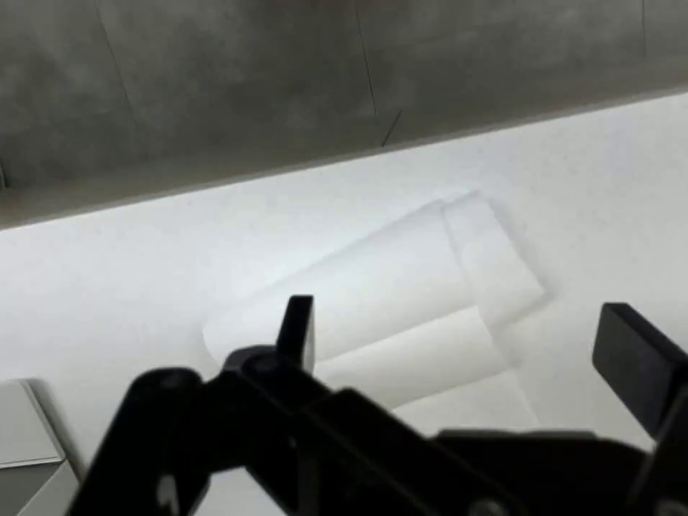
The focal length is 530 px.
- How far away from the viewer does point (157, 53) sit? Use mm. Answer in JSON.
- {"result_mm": 1338}
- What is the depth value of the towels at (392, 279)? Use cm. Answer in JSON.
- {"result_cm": 45.0}
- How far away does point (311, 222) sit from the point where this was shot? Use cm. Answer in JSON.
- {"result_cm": 44.3}
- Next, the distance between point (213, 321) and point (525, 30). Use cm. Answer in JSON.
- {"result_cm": 106.8}
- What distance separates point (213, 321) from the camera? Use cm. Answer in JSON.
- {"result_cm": 48.8}
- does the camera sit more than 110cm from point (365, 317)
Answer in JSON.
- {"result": false}
